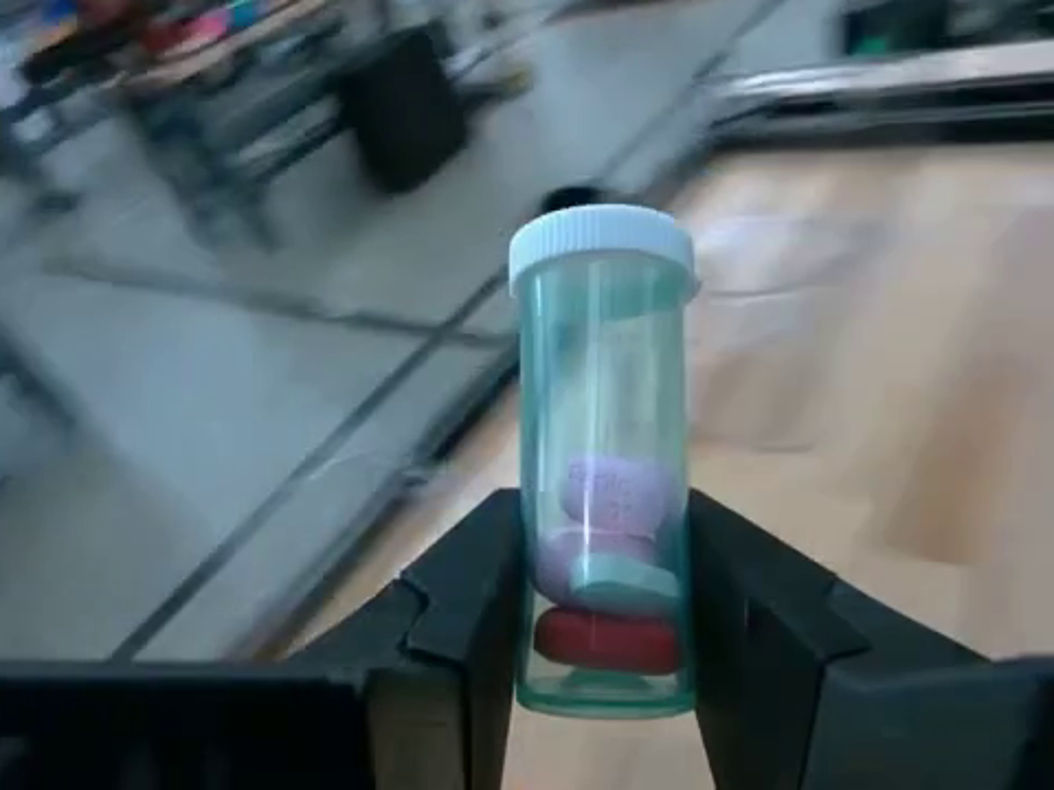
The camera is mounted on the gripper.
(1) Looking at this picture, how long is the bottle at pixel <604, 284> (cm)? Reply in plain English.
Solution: The length of the bottle at pixel <604, 284> is about 6.6 cm.
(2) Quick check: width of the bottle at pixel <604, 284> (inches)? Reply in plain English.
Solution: Measured across, the bottle at pixel <604, 284> comes to 0.9 in.
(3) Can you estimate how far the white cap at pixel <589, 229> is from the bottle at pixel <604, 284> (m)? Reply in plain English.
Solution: The actual distance between the bottle at pixel <604, 284> and the white cap at pixel <589, 229> is close to 0.008 m.
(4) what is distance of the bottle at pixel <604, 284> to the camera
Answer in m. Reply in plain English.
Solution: The camera sees the bottle at pixel <604, 284> at a depth of 0.096 m.
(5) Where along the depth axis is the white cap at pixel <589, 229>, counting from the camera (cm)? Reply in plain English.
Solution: From the viewpoint of this photo, the white cap at pixel <589, 229> is 9.6 cm away.
